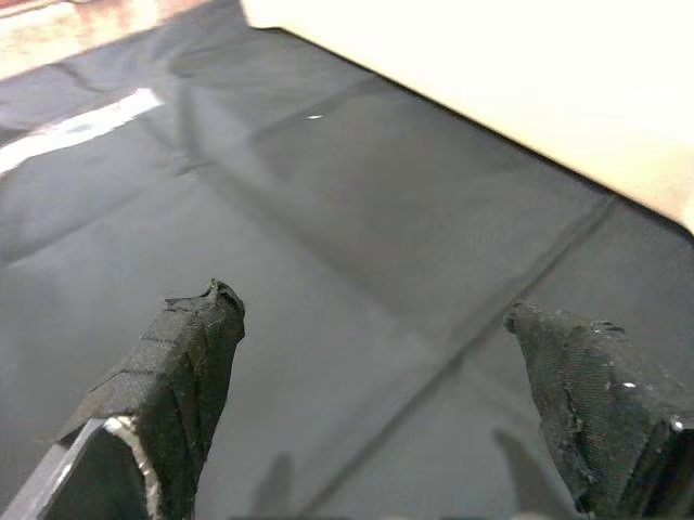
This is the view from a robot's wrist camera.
Operator: Work out which of the point at (403, 291) and the point at (118, 446) is closer to the camera.
Robot: The point at (118, 446)
Operator: Work out which of the point at (244, 238) and the point at (621, 356) is closer to the camera.
Robot: The point at (621, 356)
Operator: Work out which of the point at (43, 213) and the point at (667, 478) is closer to the camera.
Robot: The point at (667, 478)
Operator: How far does the camera sit from the point at (241, 62)? A rough figure will do.
Robot: Roughly 16 inches
Operator: Find the distance between the point at (667, 478) and the point at (118, 446). A rough figure will do.
Robot: Roughly 3 inches
